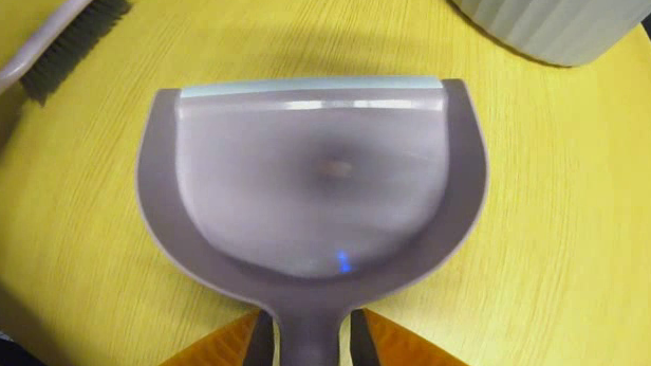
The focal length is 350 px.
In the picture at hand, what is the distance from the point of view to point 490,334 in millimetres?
165

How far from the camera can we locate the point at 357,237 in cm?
16.7

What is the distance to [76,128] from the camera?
8.32 inches

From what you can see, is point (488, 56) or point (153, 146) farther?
point (488, 56)

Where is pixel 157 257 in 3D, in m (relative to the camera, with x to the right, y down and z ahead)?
(-0.103, 0.053, 0.186)

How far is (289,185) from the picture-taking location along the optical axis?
17.2cm

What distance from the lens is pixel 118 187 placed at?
0.198 m

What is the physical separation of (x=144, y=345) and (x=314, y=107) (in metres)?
0.195

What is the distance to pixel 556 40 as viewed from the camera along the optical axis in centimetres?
17.6

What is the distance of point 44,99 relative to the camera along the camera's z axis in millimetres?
219

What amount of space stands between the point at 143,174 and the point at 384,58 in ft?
0.579

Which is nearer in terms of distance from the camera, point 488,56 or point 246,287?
point 246,287

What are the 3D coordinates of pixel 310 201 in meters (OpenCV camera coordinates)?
(-0.008, 0.011, 0.171)

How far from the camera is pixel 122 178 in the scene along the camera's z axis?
0.200 meters

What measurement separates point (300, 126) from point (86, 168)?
6.53 inches

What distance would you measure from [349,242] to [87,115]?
0.226m

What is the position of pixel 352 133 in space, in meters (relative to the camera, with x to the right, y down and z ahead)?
(0.014, -0.029, 0.173)

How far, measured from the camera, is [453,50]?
22.2 centimetres

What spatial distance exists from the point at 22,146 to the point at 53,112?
0.157ft

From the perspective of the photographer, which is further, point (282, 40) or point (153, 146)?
point (282, 40)

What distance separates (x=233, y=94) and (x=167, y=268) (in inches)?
4.83
